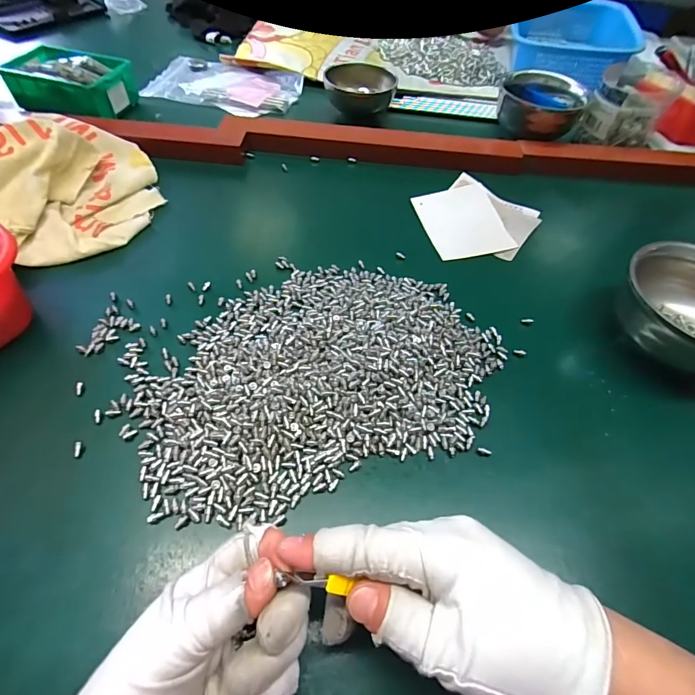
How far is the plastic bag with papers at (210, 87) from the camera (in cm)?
63.2
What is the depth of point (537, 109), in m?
0.54
